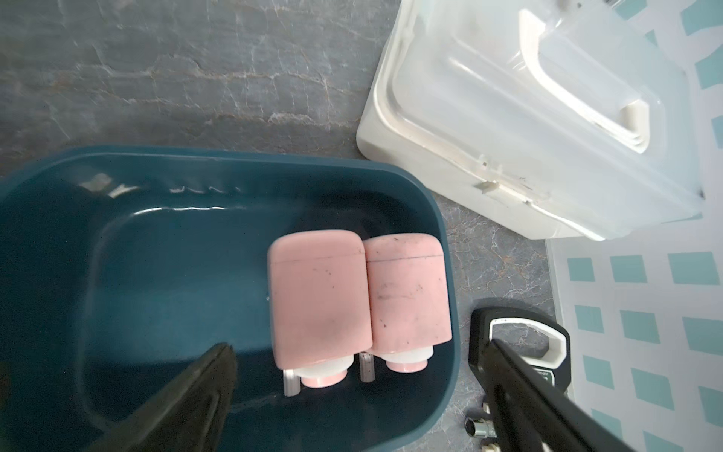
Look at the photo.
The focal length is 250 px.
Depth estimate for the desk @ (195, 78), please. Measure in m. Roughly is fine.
approximately 0.21 metres
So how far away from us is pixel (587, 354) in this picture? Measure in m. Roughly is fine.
approximately 0.34 metres
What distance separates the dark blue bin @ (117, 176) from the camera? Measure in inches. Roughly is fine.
approximately 6 inches
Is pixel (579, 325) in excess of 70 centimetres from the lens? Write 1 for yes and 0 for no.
0
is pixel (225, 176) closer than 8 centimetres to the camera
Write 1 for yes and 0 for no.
0
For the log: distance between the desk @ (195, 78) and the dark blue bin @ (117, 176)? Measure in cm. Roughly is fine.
approximately 11 centimetres
